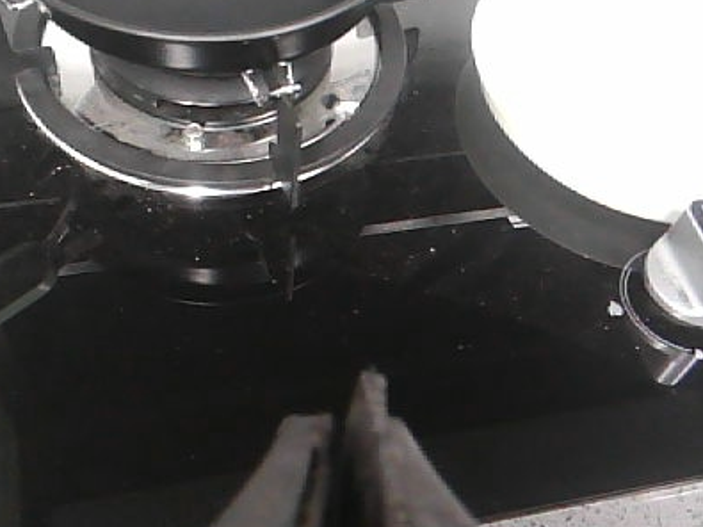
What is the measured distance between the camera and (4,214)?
1.165ft

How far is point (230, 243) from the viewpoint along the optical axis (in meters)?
0.356

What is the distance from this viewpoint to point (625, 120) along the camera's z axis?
417mm

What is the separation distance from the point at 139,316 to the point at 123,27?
105 mm

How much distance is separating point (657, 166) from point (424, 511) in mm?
336

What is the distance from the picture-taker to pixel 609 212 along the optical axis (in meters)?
0.382

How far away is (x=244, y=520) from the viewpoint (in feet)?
0.287

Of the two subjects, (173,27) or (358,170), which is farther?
(358,170)

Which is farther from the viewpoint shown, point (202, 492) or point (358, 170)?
point (358, 170)

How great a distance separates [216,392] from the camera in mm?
315

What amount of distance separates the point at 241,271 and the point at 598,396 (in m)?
0.146

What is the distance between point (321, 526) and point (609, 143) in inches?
13.24

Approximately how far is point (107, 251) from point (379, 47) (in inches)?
6.57

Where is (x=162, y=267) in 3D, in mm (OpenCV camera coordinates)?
(-75, 2, 346)

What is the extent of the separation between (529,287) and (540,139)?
7.1 centimetres

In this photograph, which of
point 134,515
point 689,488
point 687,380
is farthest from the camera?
point 687,380

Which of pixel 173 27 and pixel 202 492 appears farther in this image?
pixel 173 27

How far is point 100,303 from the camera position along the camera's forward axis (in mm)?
334

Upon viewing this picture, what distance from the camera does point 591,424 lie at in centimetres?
32.0

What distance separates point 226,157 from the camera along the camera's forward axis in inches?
14.55

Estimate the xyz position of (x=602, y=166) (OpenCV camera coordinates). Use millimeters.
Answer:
(109, -42, 382)

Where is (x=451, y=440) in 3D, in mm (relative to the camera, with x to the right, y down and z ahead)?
(36, 64, 312)

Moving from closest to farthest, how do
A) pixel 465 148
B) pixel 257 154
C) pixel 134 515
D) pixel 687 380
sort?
pixel 134 515, pixel 687 380, pixel 257 154, pixel 465 148
